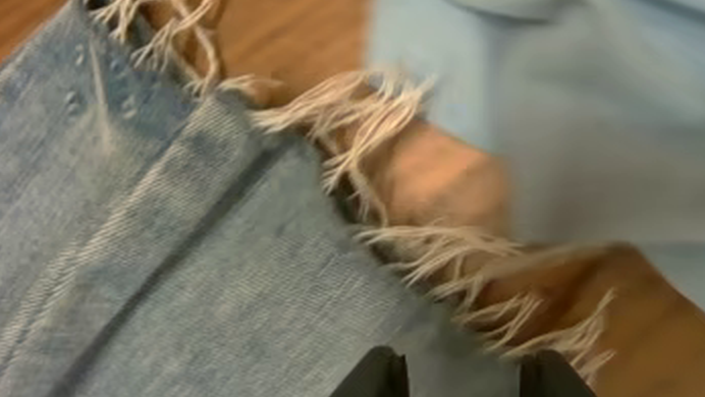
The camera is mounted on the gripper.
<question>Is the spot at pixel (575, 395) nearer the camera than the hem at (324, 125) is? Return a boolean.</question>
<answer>True</answer>
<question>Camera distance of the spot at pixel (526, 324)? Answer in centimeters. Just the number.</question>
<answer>15.0</answer>
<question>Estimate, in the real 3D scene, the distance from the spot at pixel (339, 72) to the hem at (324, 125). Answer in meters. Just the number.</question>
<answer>0.013</answer>
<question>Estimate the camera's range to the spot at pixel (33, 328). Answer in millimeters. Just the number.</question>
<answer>186</answer>
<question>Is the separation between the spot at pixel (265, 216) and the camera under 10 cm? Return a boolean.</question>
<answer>False</answer>
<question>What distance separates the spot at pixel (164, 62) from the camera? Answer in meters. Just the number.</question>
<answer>0.174</answer>
